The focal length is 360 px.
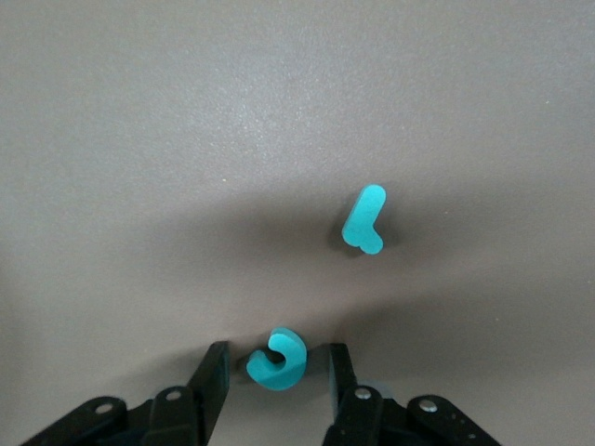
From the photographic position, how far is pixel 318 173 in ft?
0.475

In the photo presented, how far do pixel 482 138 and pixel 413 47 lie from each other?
0.148 feet

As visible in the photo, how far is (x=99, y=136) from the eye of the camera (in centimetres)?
14.3

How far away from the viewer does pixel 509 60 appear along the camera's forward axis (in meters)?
0.139

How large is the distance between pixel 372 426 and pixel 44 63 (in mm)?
172

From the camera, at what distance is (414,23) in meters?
0.137

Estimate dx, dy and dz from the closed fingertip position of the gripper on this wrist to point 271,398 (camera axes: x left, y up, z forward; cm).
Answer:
(0.3, -1.3, -0.7)

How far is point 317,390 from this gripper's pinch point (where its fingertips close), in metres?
0.021

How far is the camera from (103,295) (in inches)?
5.95

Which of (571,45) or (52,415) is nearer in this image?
(571,45)

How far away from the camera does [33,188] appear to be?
0.145 metres

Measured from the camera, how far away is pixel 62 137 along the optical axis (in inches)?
5.62

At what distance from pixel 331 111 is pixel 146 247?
0.093m

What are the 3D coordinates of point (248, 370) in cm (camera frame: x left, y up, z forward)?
(2.1, -6.0, 14.9)

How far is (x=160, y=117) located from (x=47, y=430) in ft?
0.359

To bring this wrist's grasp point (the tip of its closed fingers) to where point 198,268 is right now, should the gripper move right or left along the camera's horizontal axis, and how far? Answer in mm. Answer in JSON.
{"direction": "left", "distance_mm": 32}

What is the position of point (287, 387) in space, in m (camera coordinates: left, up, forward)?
(0.005, -0.068, 0.151)

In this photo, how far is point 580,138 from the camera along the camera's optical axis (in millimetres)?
143

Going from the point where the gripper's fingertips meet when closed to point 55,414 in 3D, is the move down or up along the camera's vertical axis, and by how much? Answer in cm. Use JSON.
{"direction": "down", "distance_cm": 2.1}

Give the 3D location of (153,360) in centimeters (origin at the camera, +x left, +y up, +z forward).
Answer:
(6.3, -5.8, 15.5)

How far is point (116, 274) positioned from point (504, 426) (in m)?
0.181

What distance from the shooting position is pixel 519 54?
0.139 m
